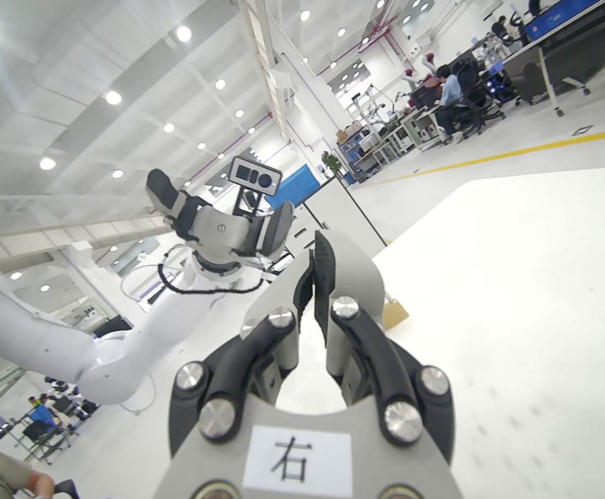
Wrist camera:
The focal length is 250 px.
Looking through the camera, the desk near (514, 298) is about 0.275 m away.
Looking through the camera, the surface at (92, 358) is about 0.425 m away.
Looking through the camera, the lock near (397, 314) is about 0.381 m away.
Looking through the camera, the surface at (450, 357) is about 0.275 m away.
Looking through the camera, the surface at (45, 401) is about 4.202 m away.
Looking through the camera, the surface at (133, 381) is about 0.448 m away.
